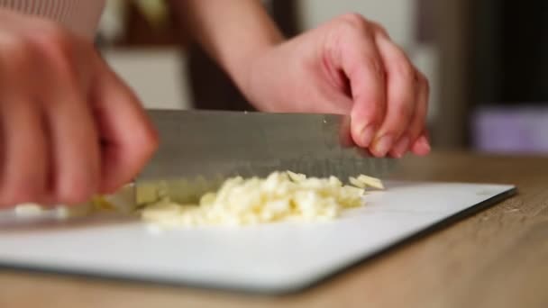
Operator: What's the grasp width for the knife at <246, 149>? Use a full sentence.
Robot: To fit around the knife at <246, 149>, the fingers should spread 4.2 cm.
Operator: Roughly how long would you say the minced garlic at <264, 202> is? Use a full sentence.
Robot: In the real world, the longest dimension of the minced garlic at <264, 202> is about 14.5 cm.
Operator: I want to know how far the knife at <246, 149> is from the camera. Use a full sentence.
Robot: The z-distance from the camera to the knife at <246, 149> is 82.1 cm.
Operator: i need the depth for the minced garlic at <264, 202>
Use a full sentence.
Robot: From the viewpoint of this photo, the minced garlic at <264, 202> is 74.0 cm away.
